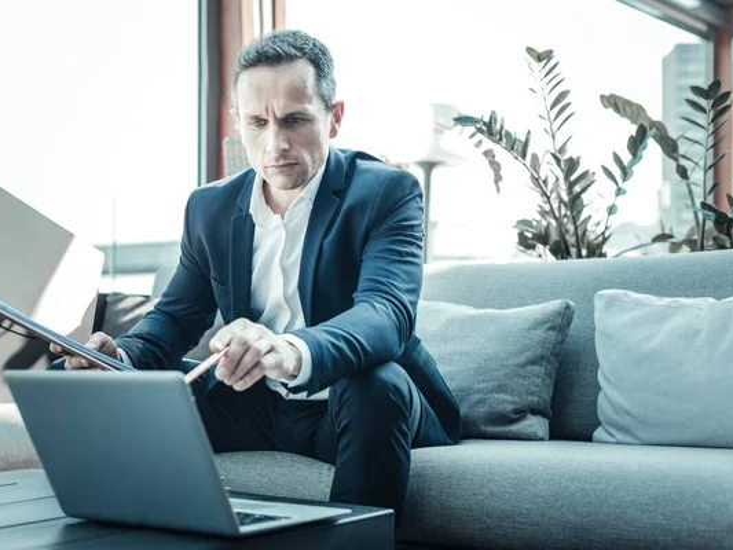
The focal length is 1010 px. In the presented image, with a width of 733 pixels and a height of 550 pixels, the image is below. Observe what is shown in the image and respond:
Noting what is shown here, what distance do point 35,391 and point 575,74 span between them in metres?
5.06

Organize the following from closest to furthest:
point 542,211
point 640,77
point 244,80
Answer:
point 244,80
point 542,211
point 640,77

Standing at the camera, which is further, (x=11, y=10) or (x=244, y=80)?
(x=11, y=10)

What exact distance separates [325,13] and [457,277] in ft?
7.75

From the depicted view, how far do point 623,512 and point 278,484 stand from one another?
23.3 inches

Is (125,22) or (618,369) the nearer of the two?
(618,369)

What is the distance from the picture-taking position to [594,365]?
2184 millimetres

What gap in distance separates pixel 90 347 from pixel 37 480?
0.82ft

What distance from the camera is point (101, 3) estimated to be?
3.95 meters

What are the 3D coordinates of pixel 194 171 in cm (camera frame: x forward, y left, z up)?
(430, 73, 44)

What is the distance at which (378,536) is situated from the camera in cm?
106

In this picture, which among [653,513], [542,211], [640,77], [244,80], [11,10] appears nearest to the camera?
[653,513]

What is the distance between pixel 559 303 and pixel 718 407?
43cm

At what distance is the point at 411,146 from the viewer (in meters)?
4.01

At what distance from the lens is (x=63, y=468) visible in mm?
1069

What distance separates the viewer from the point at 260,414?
1.88m

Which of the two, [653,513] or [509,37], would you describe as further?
[509,37]

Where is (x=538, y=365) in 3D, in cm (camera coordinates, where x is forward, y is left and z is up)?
(214, -36, -19)

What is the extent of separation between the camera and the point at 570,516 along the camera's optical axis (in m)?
1.58

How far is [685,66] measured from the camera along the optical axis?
21.5 feet

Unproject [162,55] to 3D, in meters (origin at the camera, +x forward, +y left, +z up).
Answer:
(4.18, 0.84, 0.91)

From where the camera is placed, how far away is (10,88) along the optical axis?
3668 mm

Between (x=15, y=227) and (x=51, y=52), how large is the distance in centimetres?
101
